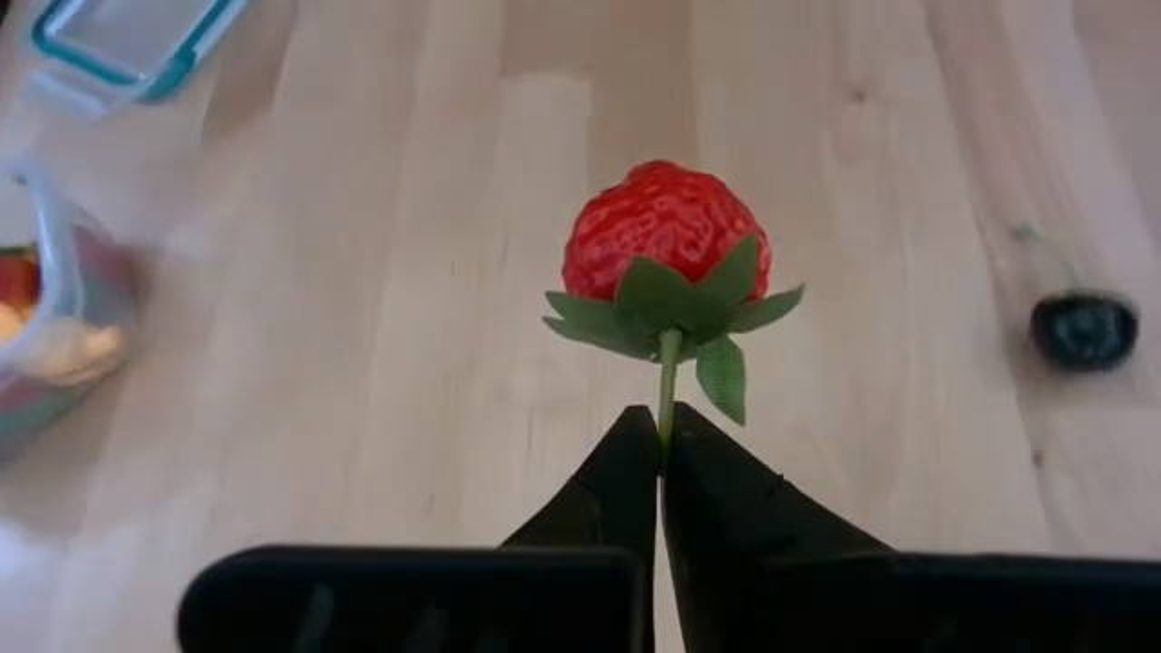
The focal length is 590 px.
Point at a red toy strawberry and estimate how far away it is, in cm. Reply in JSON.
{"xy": [666, 251], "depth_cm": 8.5}
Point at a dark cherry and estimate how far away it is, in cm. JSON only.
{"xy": [1082, 320], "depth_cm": 16.8}
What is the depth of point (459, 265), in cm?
25.5
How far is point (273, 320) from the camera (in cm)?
27.3
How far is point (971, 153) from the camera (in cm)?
21.3
